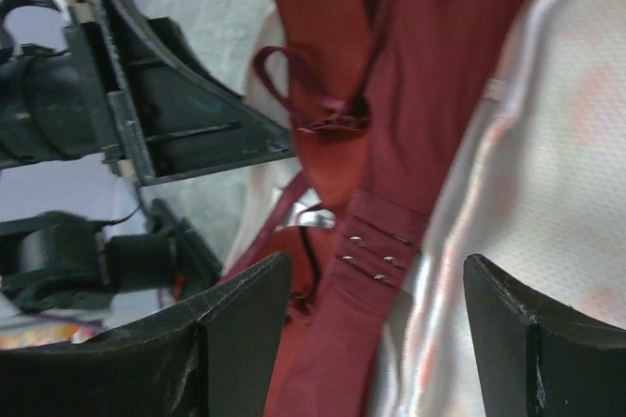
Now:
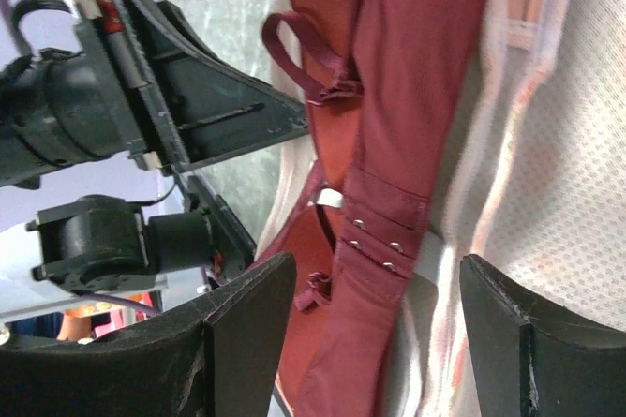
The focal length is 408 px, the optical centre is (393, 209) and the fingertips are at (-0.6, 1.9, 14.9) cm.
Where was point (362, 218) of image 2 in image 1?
[361, 235]
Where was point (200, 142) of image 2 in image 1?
[169, 156]
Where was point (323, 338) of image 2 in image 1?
[303, 351]
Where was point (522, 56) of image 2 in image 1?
[492, 105]
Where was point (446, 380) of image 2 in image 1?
[417, 384]
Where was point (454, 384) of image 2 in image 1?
[422, 388]
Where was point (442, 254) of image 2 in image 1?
[421, 267]
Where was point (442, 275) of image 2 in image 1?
[419, 285]
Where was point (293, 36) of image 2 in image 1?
[284, 68]
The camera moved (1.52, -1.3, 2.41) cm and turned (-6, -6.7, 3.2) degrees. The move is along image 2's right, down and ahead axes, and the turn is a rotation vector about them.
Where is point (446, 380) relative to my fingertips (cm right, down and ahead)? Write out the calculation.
Same point in image 1: (417, 384)
Lens distortion: small
Corrected for the turn = (417, 384) rotated by (6, 6.7, -3.2) degrees = (472, 335)
Shift in y = 335 - 380 = -45 px
Pixels from centre = 335 - 209 = 126 px
Depth = (focal length * move down - pixels from centre * move ahead) / shift = (408 * (-1.3) - 126 * 2.41) / (-45) = (-530.4 - 303.66) / (-45) = -834.06 / (-45) = 18.5 cm
Right of the camera = (x - centre x) * depth / focal length = (446 - 393) * 18.5 / 408 = 2.4 cm
Down from the camera = (y - centre y) * depth / focal length = (380 - 209) * 18.5 / 408 = 7.8 cm
From the fingertips = (right, down, depth) - fingertips = (2.4, 7.8, 18.5) - (-0.6, 1.9, 14.9) = (3.0, 5.9, 3.6) cm
Is that point where the fingertips would close? no
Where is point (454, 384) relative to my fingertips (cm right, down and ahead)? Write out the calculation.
Same point in image 1: (422, 388)
Lens distortion: small
Corrected for the turn = (422, 388) rotated by (6, 6.7, -3.2) degrees = (477, 338)
Shift in y = 338 - 384 = -46 px
Pixels from centre = 338 - 209 = 129 px
Depth = (focal length * move down - pixels from centre * move ahead) / shift = (408 * (-1.3) - 129 * 2.41) / (-46) = (-530.4 - 310.89) / (-46) = -841.29 / (-46) = 18.3 cm
Right of the camera = (x - centre x) * depth / focal length = (454 - 393) * 18.3 / 408 = 2.7 cm
Down from the camera = (y - centre y) * depth / focal length = (384 - 209) * 18.3 / 408 = 7.8 cm
From the fingertips = (right, down, depth) - fingertips = (2.7, 7.8, 18.3) - (-0.6, 1.9, 14.9) = (3.3, 5.9, 3.4) cm
Is that point where the fingertips would close? no
